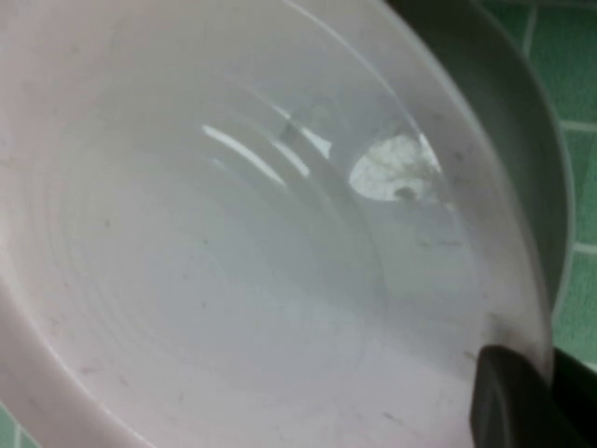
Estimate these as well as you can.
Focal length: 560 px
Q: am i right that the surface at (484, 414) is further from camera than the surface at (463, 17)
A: nope
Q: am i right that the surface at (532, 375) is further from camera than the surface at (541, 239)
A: nope
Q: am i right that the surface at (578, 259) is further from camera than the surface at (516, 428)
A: yep
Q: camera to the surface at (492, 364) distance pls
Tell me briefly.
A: From the lens, the surface at (492, 364) is about 105 millimetres away.
